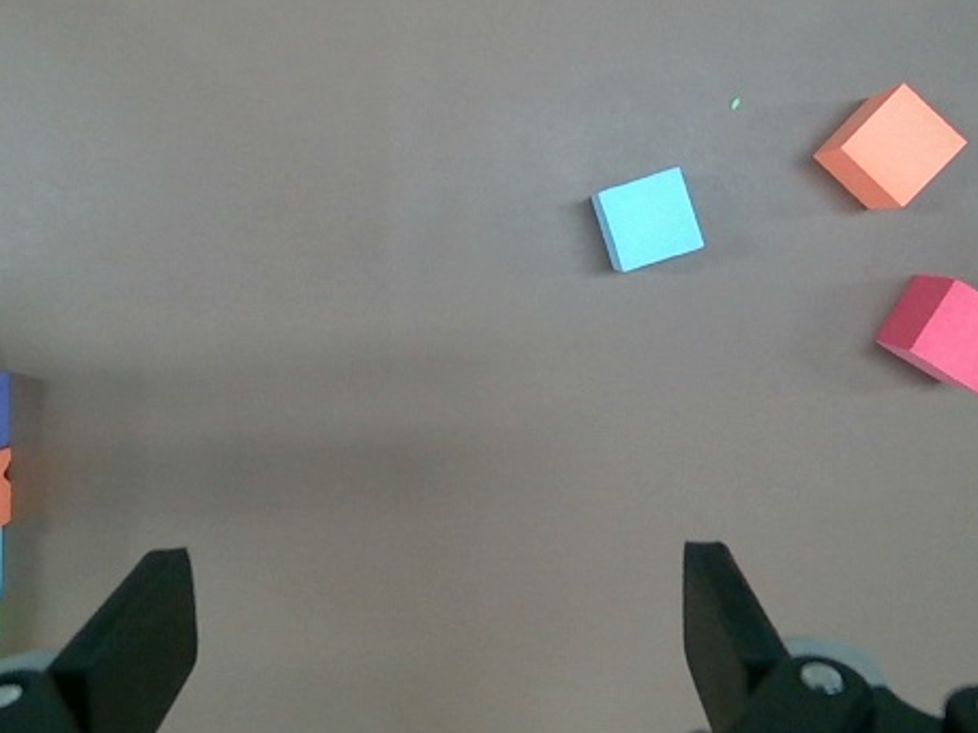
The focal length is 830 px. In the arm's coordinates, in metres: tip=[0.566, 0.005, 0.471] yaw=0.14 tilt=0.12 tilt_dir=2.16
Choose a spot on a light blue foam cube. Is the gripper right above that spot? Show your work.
Light blue foam cube: at (648, 221)
Where the gripper would land: (507, 332)
Gap right in the picture: about 0.099 m
Gap up in the picture: about 0.080 m
Picture right, in the arm's axes = (cos(yaw), sin(yaw)) = (cos(0.14), sin(0.14)) = (0.990, 0.140)
Picture up, in the arm's axes = (-sin(yaw), cos(yaw)) = (-0.140, 0.990)
Move = gap right * picture right + gap up * picture up = 0.099 * (0.990, 0.140) + 0.080 * (-0.140, 0.990) = (0.087, 0.093) m
Target = tip + move = (0.566, 0.005) + (0.087, 0.093) = (0.653, 0.098) m
Length of the move = sqrt(0.087^2 + 0.093^2) = 0.127 m
Lined up (within 0.02 m)? 0.127 >= 0.02, so no
